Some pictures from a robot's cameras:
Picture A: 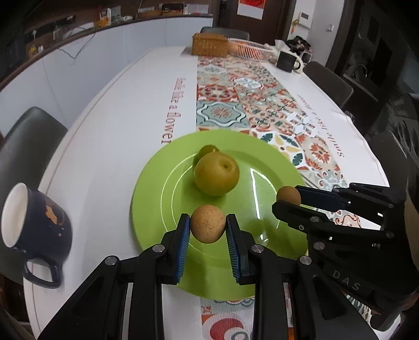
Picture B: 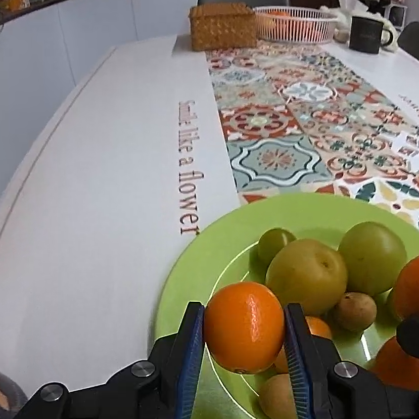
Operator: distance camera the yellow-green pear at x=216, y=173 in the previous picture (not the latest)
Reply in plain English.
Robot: That's 0.157 m.
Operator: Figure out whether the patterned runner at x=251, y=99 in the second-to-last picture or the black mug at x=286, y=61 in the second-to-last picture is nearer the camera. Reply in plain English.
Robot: The closer one is the patterned runner.
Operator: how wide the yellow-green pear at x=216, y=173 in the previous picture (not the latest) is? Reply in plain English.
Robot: It's about 0.046 m across.
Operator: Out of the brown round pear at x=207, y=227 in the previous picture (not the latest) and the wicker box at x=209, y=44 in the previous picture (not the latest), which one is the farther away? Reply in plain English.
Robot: The wicker box sits farther back.
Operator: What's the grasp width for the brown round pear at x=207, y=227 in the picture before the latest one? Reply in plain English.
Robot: About 0.025 m, judging by the image.
